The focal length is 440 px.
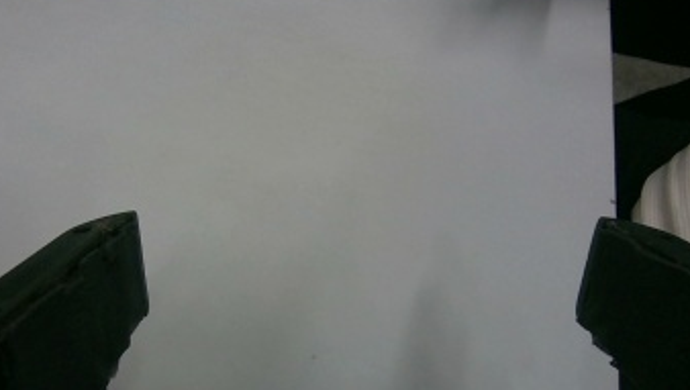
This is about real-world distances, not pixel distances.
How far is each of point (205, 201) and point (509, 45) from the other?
0.22 meters

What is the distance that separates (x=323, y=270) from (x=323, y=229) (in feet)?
0.06

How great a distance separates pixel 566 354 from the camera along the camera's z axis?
159mm

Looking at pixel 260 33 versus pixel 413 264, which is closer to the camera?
pixel 413 264

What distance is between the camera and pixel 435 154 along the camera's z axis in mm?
219

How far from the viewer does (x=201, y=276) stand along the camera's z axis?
0.531 ft

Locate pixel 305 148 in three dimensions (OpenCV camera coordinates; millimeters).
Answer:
(-19, -22, 212)

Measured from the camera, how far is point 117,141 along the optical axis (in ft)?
0.66

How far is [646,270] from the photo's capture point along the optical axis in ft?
0.25

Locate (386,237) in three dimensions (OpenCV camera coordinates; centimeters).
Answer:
(1.7, 1.8, 18.3)

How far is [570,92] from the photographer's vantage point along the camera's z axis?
26.2 centimetres

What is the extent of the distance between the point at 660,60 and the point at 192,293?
148.2cm

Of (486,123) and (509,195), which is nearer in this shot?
(509,195)

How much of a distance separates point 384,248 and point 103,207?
0.383 ft

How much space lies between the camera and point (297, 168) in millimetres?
203

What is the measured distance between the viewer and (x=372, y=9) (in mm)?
306

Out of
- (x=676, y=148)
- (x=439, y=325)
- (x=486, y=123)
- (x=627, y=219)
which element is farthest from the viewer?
(x=676, y=148)
